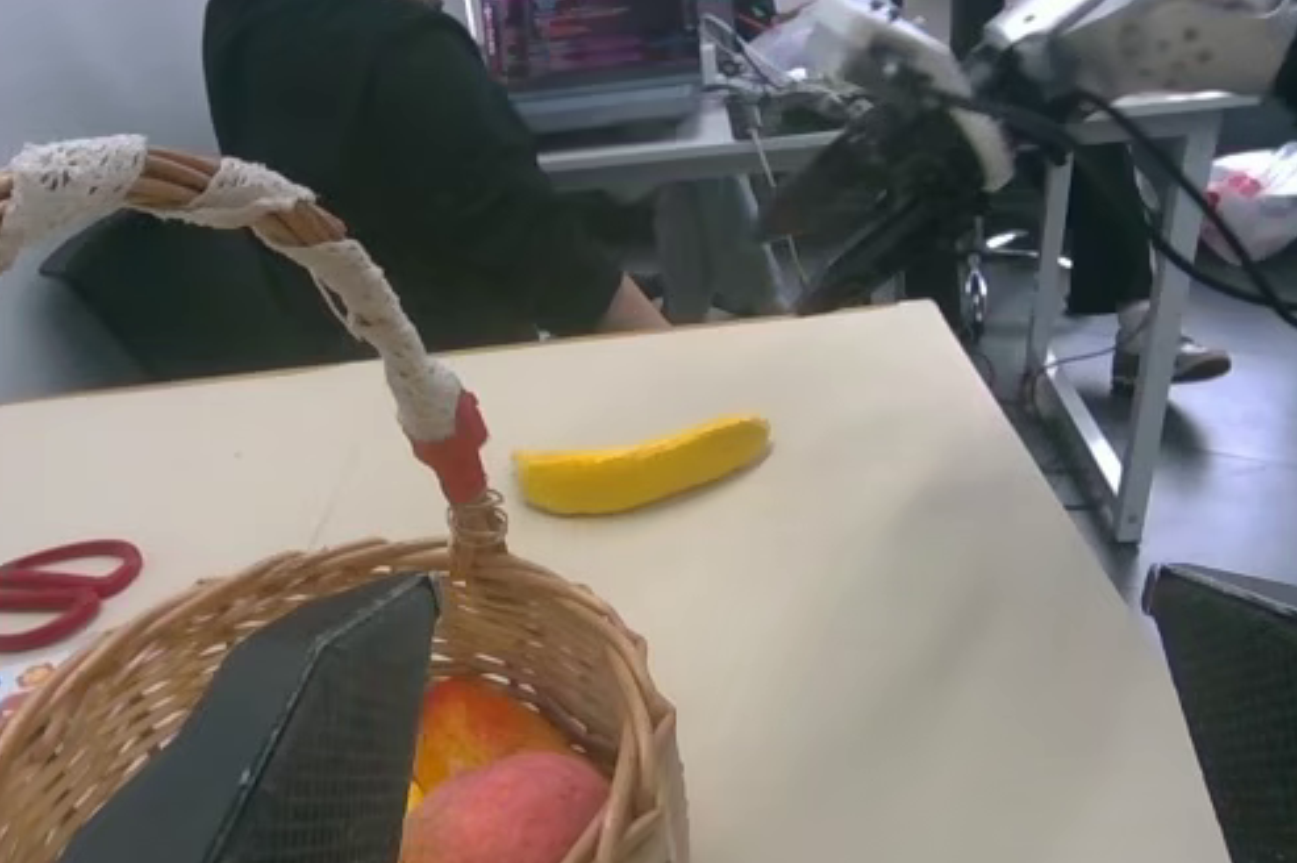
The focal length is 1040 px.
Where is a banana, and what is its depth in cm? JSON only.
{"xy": [566, 482], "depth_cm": 56.6}
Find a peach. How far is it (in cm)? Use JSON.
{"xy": [498, 827], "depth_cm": 27.5}
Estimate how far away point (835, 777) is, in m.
0.393
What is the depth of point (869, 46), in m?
0.403
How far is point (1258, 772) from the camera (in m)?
0.085
